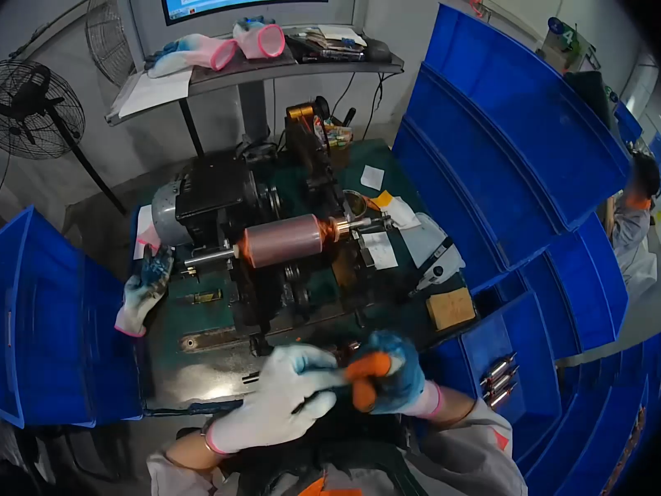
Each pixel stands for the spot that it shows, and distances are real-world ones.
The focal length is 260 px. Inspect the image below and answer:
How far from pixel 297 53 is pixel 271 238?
0.31m

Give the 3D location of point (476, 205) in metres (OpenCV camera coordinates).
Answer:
(0.304, -0.087, 0.462)

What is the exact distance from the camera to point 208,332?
1.250 feet

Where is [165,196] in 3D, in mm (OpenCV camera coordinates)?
(-274, -86, 356)

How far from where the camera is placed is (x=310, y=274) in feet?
1.43

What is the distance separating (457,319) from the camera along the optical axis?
0.44 metres

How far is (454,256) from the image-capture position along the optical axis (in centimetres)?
49.1

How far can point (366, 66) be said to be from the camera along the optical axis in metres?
0.33

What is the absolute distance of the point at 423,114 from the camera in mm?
506

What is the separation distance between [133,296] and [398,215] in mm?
559

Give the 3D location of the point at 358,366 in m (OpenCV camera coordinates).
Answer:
(0.025, 0.101, 0.201)

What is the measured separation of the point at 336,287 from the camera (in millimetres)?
425

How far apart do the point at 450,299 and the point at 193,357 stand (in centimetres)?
49.5

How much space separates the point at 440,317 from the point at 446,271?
0.10 meters

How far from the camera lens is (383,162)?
63.0cm

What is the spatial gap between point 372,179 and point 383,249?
8.06 inches

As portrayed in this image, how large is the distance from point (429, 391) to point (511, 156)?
394mm

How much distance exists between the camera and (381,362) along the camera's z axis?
196 millimetres
